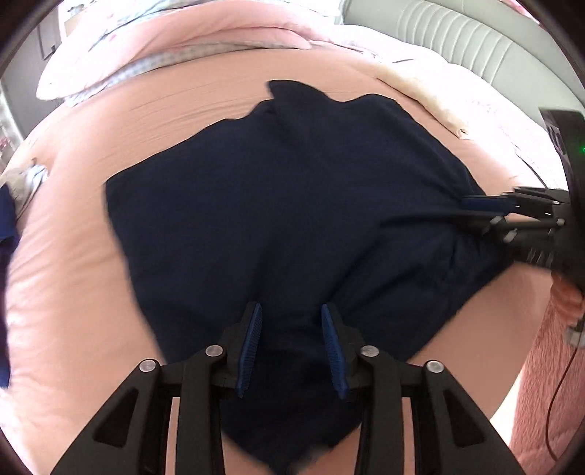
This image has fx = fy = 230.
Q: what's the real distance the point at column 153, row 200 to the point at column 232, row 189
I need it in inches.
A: 2.5
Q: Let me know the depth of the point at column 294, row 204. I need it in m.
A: 0.147
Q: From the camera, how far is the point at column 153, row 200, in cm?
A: 14.4
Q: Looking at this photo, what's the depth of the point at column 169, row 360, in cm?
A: 10.0
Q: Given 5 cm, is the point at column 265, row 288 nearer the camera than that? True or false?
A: false
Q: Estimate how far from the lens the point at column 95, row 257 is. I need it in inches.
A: 5.2
